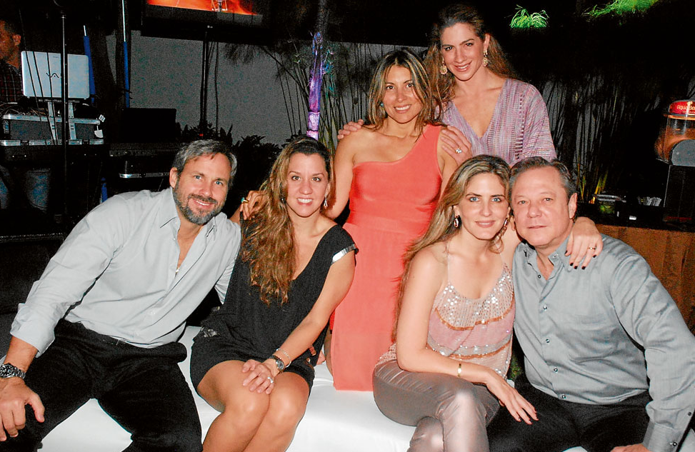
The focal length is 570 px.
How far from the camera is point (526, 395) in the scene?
203cm

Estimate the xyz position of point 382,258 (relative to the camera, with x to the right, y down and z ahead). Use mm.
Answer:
(148, 139, 2398)

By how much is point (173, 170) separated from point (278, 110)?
4520 millimetres

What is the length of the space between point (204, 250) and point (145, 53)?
5.31 m

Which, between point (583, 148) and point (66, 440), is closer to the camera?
point (66, 440)

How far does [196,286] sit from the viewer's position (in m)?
2.20

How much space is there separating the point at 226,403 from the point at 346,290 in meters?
0.62

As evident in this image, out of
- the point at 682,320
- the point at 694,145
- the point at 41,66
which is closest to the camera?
the point at 682,320

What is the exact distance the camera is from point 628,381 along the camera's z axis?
1909 millimetres

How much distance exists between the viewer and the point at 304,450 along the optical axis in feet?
6.72

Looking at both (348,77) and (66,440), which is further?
(348,77)

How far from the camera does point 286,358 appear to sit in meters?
2.05

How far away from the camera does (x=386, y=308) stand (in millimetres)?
2380

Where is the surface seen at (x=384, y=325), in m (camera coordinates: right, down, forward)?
(0.16, 0.42, 2.38)

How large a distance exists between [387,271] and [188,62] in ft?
17.1

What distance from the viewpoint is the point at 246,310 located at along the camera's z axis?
2.20 metres

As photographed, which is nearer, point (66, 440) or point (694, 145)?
point (66, 440)

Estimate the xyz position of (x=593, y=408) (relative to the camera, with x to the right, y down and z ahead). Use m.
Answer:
(0.84, 0.62, 1.92)

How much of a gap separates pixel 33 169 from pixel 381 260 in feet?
10.9

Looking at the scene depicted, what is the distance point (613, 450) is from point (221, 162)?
1.66 m

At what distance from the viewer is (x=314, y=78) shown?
472 cm

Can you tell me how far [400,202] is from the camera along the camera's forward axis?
2445 mm

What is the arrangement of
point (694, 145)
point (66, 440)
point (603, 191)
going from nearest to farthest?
point (66, 440) → point (694, 145) → point (603, 191)
